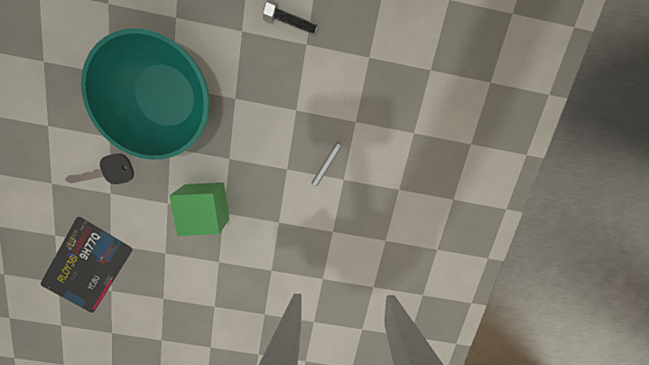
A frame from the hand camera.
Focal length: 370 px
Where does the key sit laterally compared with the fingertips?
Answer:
Left by 7.4 inches
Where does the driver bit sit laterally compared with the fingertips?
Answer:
Left by 0.2 inches
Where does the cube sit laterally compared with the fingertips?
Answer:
Left by 4.1 inches
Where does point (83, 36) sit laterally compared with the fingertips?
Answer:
Left by 7.4 inches
